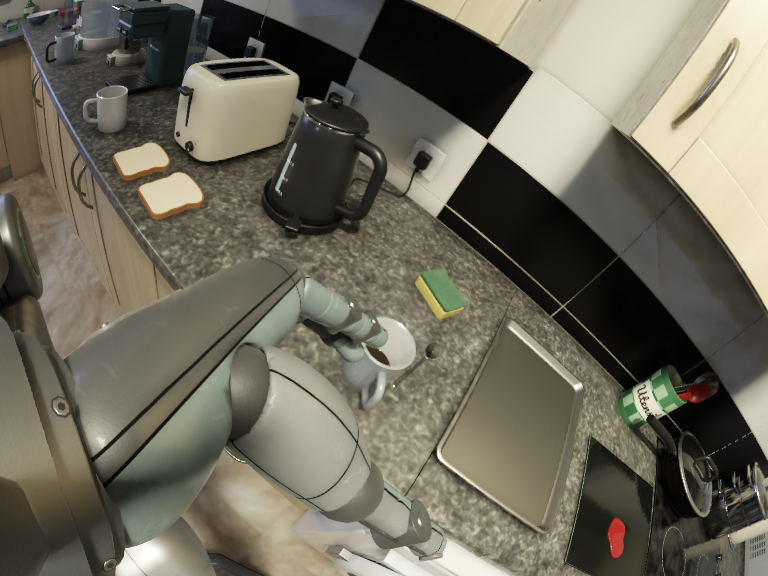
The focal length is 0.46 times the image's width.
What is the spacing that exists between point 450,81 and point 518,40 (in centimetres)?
31.1

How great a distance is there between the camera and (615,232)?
652 mm

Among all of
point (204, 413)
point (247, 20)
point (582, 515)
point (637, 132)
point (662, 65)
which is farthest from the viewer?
point (247, 20)

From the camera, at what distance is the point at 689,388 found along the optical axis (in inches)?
24.08

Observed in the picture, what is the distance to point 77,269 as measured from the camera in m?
1.190

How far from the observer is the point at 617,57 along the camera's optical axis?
478mm

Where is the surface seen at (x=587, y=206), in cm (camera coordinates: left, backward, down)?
(-44.6, -66.4, -17.9)

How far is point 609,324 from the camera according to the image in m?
0.753

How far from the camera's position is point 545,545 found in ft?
1.423

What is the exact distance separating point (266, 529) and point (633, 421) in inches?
47.37

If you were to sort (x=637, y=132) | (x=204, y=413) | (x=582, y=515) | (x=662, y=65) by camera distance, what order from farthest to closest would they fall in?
(x=582, y=515) > (x=662, y=65) > (x=637, y=132) > (x=204, y=413)

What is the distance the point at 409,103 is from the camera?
764mm

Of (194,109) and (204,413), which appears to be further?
(194,109)

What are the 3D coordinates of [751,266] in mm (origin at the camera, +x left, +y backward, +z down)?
(-501, -286, -29)

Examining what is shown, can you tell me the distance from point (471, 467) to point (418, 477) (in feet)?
0.318

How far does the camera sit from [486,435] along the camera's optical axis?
53.5 centimetres

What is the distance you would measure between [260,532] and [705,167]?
4.807 feet

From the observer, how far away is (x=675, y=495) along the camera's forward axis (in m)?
0.565

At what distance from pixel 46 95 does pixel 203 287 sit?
161.5cm

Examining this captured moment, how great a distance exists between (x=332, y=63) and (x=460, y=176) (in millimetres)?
468

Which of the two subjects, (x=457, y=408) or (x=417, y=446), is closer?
(x=417, y=446)

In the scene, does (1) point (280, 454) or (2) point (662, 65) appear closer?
(1) point (280, 454)

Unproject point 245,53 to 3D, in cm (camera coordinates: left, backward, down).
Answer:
(44.2, -88.1, -74.8)
